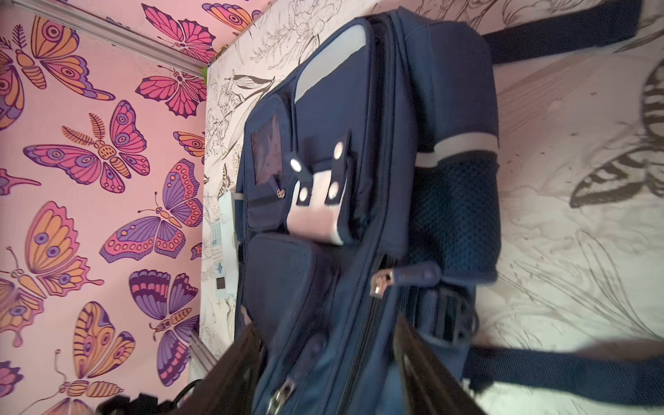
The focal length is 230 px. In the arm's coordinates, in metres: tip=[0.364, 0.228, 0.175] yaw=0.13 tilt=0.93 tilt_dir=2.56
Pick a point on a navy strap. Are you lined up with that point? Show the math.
Navy strap: pixel (602, 25)
Going straight down, the gripper lands at: (392, 301)
Gap right in the image ≈ 0.098 m
Gap up in the image ≈ 0.162 m
Image right, in the arm's axes = (cos(yaw), sin(yaw)) = (cos(0.13), sin(0.13)) = (0.992, 0.130)
Image up, in the arm's axes = (-sin(yaw), cos(yaw)) = (-0.130, 0.992)
Move = gap right × image right + gap up × image up = 0.098 × (0.992, 0.130) + 0.162 × (-0.130, 0.992) = (0.076, 0.173) m
Target = tip + move = (0.364, 0.228) + (0.076, 0.173) = (0.440, 0.401) m
Length of the move = √(0.076² + 0.173²) = 0.189 m
Lined up (within 0.02 m)? 0.189 ≥ 0.02, so no
